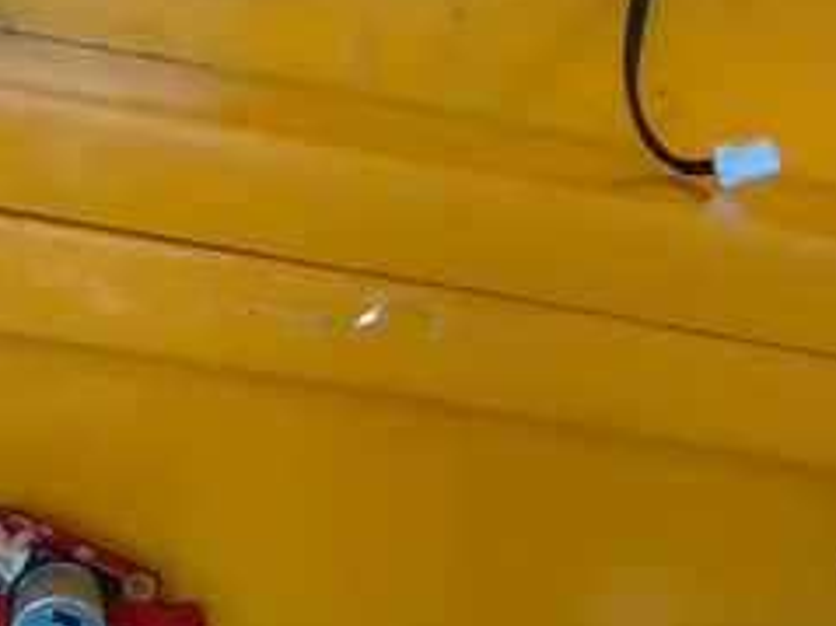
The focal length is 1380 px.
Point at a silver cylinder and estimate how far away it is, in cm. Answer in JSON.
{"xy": [54, 620], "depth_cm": 23.3}
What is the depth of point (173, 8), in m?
0.23
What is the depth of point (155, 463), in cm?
25.1
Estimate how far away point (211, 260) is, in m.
0.18
